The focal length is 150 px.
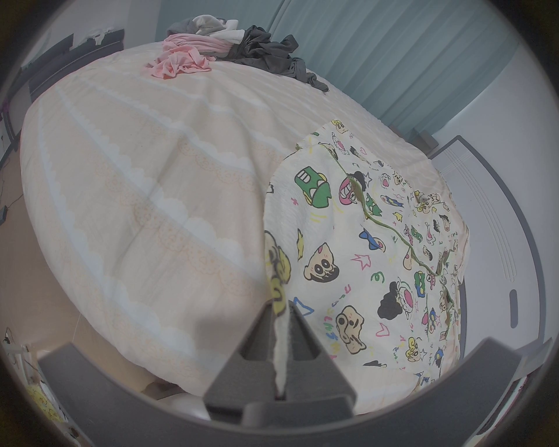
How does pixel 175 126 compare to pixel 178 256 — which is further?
pixel 175 126

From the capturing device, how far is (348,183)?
0.636ft

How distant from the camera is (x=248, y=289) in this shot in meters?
0.106

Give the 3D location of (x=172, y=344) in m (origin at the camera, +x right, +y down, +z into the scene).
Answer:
(-0.073, 0.084, 0.072)

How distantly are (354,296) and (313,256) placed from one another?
62 mm

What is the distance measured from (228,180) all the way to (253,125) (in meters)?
0.112

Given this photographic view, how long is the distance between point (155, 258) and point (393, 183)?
45.4 centimetres

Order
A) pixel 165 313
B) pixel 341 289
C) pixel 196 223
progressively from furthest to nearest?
pixel 341 289, pixel 196 223, pixel 165 313

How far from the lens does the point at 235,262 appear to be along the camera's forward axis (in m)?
0.111

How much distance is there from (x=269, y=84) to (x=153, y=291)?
1.554 ft

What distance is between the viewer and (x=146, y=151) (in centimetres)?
11.3

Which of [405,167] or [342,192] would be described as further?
[405,167]

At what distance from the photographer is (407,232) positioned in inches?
9.22

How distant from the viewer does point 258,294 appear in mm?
107

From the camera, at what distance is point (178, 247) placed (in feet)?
0.322

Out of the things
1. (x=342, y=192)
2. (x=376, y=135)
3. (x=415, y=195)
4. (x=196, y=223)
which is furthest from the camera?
(x=376, y=135)

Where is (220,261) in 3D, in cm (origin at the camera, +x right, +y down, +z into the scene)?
(-4.4, 2.8, 10.7)

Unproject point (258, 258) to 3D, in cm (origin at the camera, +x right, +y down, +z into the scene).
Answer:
(-1.6, 2.8, 11.9)

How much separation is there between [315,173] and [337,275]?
4.35 inches

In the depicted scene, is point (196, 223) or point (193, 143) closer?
point (196, 223)

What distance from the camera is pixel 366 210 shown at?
0.676ft

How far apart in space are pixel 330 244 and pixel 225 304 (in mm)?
113

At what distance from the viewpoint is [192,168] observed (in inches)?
5.09
